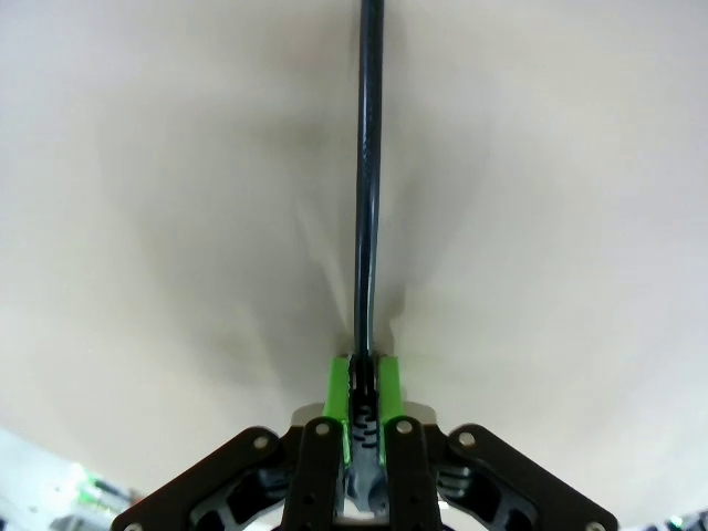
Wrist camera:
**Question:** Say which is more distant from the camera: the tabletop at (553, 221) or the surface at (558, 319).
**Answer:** the surface at (558, 319)

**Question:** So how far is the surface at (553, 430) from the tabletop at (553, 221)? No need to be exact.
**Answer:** ~13 centimetres

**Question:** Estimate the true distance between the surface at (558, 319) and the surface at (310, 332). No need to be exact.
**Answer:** ~10 centimetres

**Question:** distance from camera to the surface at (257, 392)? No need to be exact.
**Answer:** ~17 centimetres

